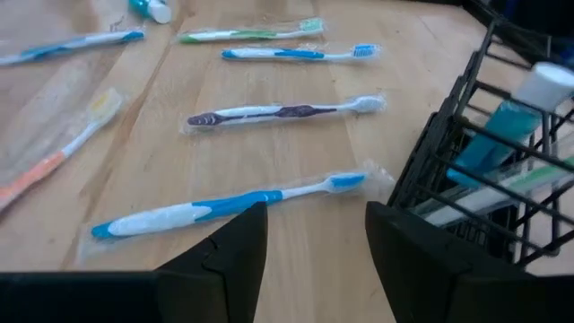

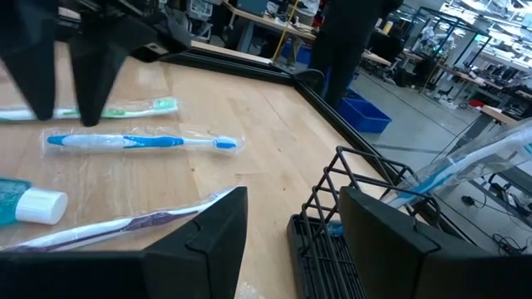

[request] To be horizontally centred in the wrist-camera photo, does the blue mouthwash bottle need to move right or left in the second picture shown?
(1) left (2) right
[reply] 2
